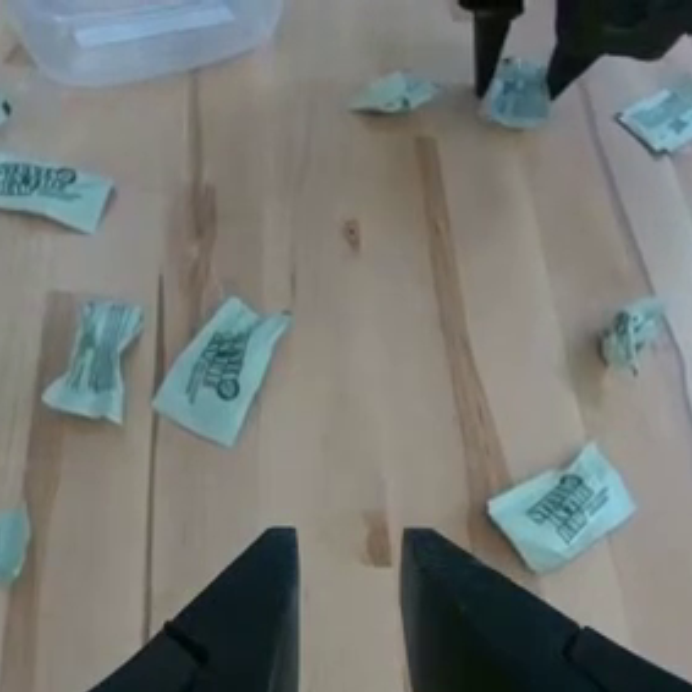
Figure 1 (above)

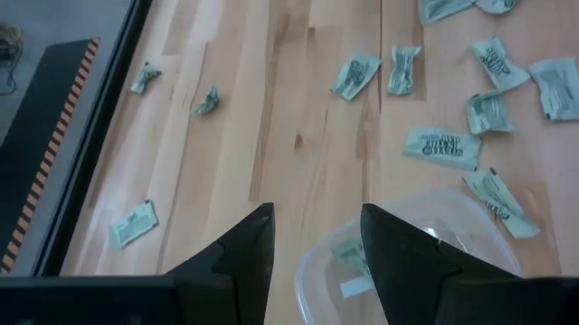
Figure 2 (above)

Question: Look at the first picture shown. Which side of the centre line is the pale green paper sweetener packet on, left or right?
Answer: left

